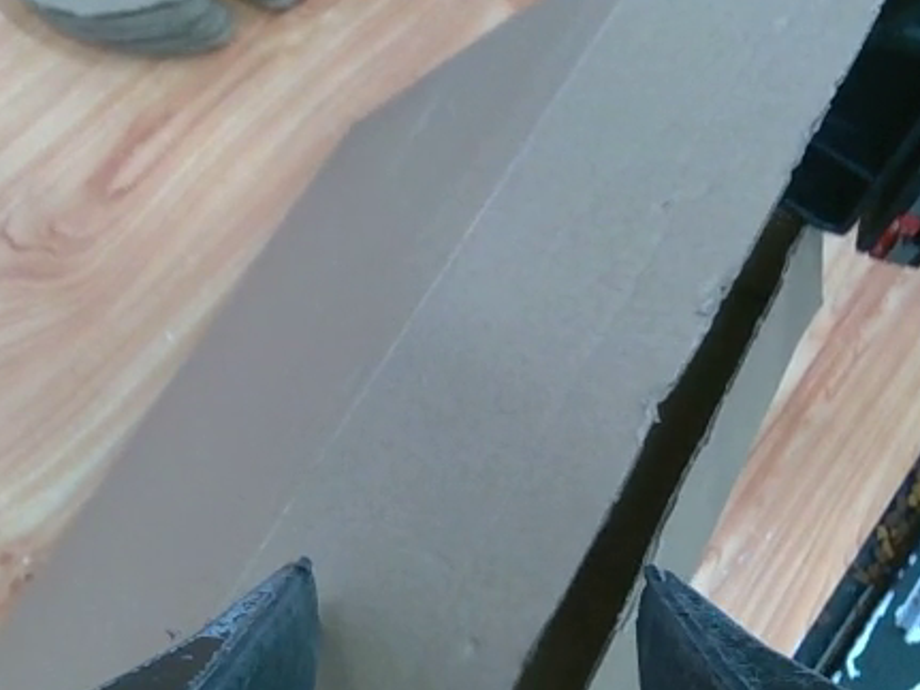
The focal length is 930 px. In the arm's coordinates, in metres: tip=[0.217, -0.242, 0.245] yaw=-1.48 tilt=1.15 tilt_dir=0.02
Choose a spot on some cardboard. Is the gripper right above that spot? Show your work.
Cardboard: at (404, 419)
Spot straight below the gripper: (477, 580)
Error right in the picture ≈ -0.011 m
Error up in the picture ≈ 0.035 m
Picture right, in the arm's axes = (cos(yaw), sin(yaw)) = (cos(-1.48), sin(-1.48)) = (0.091, -0.996)
Picture up, in the arm's axes = (-sin(yaw), cos(yaw)) = (0.996, 0.091)
Move = error right × picture right + error up × picture up = -0.011 × (0.091, -0.996) + 0.035 × (0.996, 0.091) = (0.034, 0.014) m
Goal = tip + move = (0.217, -0.242) + (0.034, 0.014) = (0.251, -0.228) m
Length of the move = √(0.034² + 0.014²) = 0.037 m
Lined up (within 0.02 m)? 0.037 ≥ 0.02, so no
